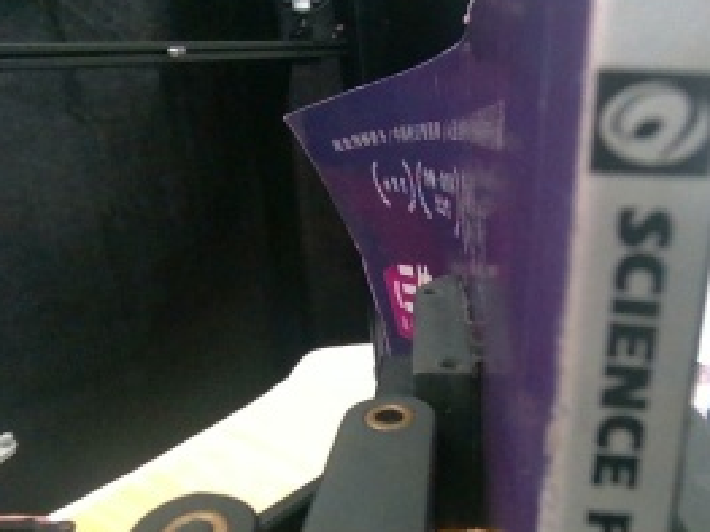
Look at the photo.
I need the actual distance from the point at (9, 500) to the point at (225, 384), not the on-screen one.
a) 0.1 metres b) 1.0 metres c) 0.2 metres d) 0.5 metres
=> d)
